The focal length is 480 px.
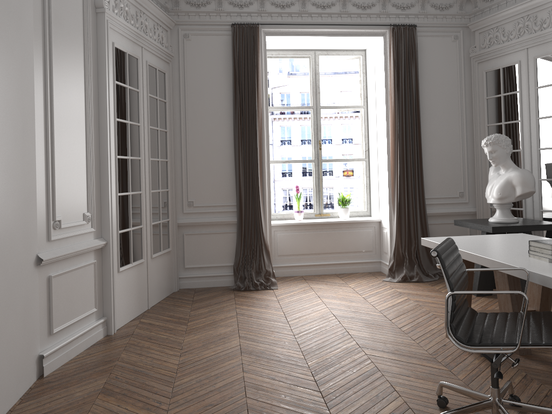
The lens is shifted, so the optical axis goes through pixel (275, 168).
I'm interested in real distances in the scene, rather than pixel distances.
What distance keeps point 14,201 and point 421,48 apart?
4974 mm

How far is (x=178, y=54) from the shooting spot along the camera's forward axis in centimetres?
569

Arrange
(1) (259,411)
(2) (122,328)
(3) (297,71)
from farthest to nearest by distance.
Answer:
(3) (297,71) > (2) (122,328) > (1) (259,411)

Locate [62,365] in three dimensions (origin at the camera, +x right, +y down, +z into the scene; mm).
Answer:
(-1508, 1393, 3371)

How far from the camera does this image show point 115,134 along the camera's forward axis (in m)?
4.20

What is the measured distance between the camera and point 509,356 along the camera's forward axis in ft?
7.03

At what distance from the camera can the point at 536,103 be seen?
5.18m

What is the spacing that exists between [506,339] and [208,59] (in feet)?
14.9

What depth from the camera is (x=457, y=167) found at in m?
6.06

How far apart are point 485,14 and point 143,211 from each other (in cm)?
467

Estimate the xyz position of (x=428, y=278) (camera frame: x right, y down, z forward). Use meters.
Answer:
(1.82, 1.31, 5.66)

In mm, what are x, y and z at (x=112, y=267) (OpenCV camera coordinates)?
(-1392, 840, 4053)

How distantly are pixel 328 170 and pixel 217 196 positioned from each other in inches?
163

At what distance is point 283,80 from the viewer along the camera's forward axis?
9.43m

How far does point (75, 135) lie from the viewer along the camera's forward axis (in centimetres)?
369

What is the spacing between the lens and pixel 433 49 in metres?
6.06

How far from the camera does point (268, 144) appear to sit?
5.78 m

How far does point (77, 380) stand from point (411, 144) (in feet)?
14.5

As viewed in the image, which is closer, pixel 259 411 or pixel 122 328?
pixel 259 411

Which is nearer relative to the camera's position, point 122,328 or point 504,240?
point 504,240

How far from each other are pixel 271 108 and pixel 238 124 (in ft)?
3.15

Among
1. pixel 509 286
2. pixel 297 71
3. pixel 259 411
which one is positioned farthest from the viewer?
pixel 297 71

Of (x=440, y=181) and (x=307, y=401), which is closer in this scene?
(x=307, y=401)
